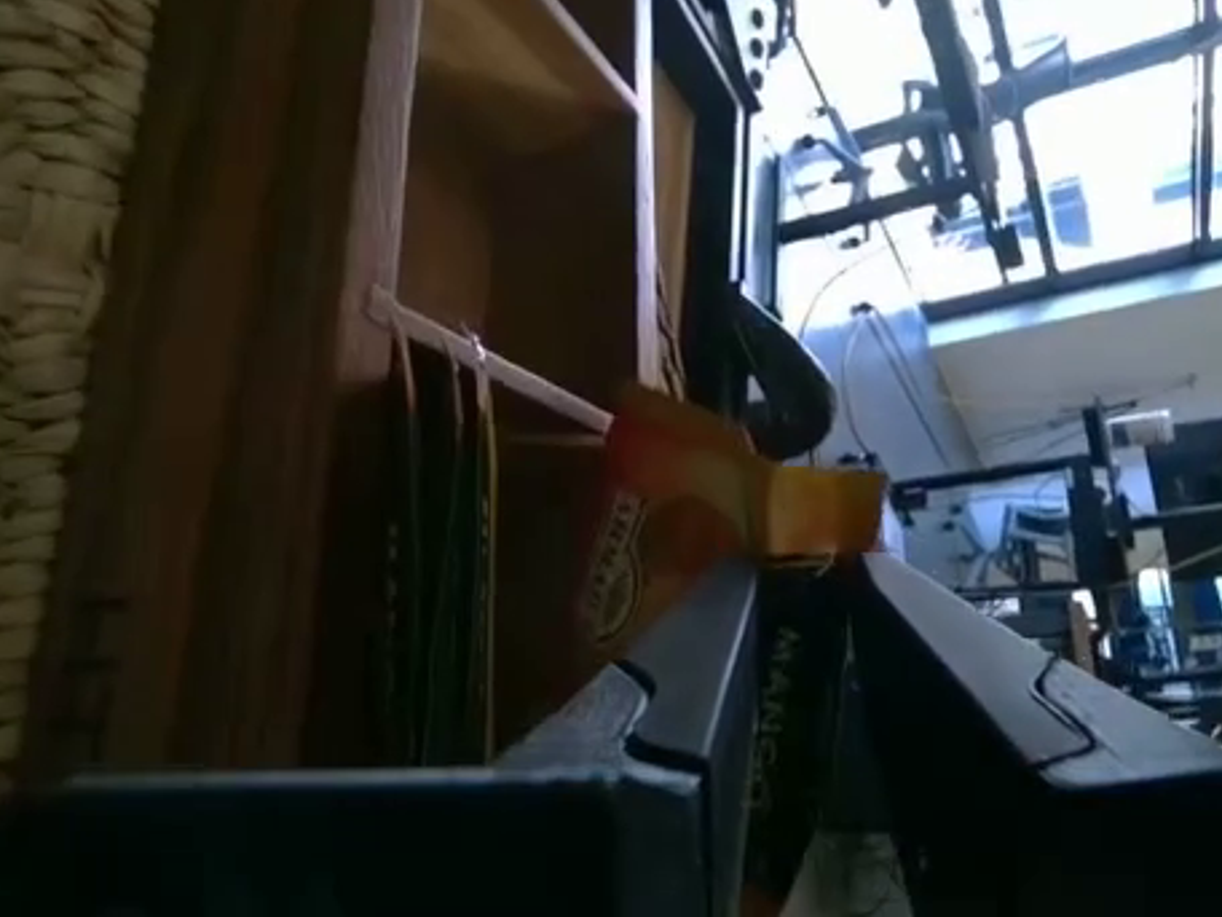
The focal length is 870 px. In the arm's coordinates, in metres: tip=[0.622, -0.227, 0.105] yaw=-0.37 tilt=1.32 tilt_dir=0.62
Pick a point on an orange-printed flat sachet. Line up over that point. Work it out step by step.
Orange-printed flat sachet: at (724, 500)
Where the gripper would land: (817, 588)
Gap right in the image: about -0.011 m
Gap up in the image: about 0.010 m
Image right, in the arm's axes = (cos(yaw), sin(yaw)) = (cos(-0.37), sin(-0.37)) = (0.932, -0.362)
Image up, in the arm's axes = (-sin(yaw), cos(yaw)) = (0.362, 0.932)
Move = gap right * image right + gap up * image up = -0.011 * (0.932, -0.362) + 0.010 * (0.362, 0.932) = (-0.007, 0.013) m
New position = tip + move = (0.622, -0.227) + (-0.007, 0.013) = (0.615, -0.214) m
Length of the move = sqrt((-0.007)^2 + 0.013^2) = 0.015 m
Lined up to begin with (within 0.02 m)? 0.015 < 0.02, so yes
